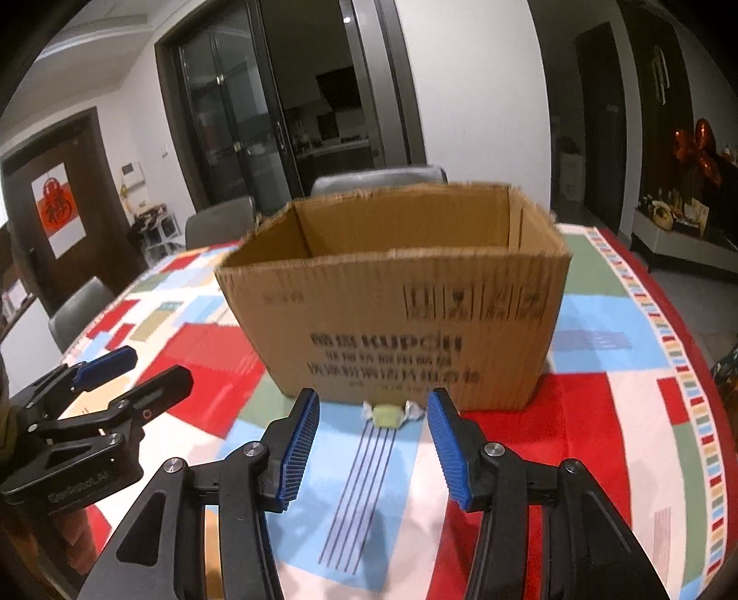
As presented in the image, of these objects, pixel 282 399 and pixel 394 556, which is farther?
pixel 282 399

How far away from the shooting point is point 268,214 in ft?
5.56

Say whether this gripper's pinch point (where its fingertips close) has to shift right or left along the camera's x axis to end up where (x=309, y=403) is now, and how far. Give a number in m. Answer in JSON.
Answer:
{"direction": "left", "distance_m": 0.026}

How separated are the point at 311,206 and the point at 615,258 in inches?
19.81

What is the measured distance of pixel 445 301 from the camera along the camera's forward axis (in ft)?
0.50

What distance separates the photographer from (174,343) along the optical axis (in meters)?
0.40

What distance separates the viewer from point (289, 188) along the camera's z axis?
1.49 metres

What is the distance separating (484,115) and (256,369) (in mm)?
1278

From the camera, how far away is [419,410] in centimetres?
22.7

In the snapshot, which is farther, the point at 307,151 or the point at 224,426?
the point at 307,151

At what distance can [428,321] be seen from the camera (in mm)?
166

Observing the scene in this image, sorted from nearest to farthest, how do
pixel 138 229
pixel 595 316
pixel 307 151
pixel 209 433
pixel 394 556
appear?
pixel 394 556 → pixel 209 433 → pixel 595 316 → pixel 138 229 → pixel 307 151

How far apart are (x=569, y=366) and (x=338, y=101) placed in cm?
385.4

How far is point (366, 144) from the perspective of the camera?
9.145ft

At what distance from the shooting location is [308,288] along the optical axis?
169 millimetres

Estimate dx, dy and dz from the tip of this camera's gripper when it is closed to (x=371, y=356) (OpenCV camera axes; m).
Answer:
(-0.002, -0.010, 0.069)

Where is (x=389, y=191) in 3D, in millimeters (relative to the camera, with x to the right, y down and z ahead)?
(16, -123, 258)

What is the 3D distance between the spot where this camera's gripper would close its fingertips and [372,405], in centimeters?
12.3

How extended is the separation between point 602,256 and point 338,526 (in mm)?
545

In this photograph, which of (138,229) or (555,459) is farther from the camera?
(138,229)

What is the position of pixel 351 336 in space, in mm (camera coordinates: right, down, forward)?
(-15, 12, 188)

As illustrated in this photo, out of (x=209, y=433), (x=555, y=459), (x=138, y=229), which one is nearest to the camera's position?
(x=555, y=459)

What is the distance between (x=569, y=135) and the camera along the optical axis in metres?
2.17

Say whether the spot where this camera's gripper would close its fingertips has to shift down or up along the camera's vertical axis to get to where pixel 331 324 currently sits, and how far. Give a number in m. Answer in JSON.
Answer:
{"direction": "up", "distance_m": 0.032}

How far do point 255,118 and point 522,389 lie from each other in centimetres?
179.9

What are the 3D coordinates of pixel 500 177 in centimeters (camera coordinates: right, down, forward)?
(58.4, -64.7, 109.8)

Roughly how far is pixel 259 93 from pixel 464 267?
1737 mm
